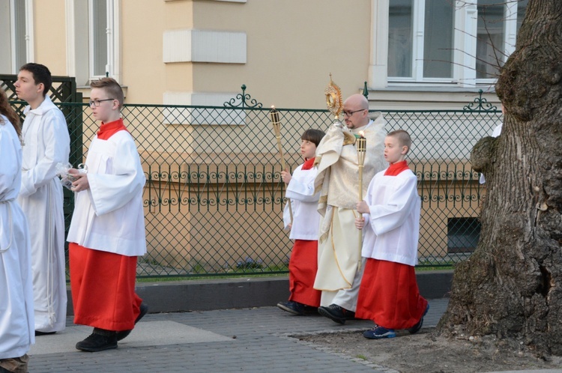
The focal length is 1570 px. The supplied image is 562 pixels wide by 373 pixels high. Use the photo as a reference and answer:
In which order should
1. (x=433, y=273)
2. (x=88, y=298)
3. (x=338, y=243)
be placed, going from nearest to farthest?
(x=88, y=298) < (x=338, y=243) < (x=433, y=273)

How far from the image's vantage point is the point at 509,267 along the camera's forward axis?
1128 centimetres

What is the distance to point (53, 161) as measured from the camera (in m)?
11.7

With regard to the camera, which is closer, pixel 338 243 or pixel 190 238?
pixel 338 243

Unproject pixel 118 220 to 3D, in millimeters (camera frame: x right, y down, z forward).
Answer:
(-1141, 239, 10964)

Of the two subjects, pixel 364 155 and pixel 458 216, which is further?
pixel 458 216

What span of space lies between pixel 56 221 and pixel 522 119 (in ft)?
12.0

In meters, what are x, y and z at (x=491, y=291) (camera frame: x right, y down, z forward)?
(1.53, 0.76, 11.33)

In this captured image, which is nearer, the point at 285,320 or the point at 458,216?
the point at 285,320

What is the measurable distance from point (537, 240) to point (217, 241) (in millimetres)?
5898

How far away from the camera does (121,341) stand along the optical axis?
11.8 metres

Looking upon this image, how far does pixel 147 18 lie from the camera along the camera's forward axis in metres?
18.1

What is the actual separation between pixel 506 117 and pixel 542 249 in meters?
1.11

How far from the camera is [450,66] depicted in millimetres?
20101

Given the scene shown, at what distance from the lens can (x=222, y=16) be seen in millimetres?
17393

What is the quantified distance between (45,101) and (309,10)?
6670mm

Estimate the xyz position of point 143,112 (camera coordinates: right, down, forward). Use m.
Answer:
(-1.57, -0.84, 17.88)

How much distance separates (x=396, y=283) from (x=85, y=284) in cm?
261

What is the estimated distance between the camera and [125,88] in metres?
18.9

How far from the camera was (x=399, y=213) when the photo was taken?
12173 mm

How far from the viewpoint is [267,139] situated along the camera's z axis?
1777 centimetres

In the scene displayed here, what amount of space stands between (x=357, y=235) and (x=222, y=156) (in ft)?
14.5

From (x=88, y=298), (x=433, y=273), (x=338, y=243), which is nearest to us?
(x=88, y=298)
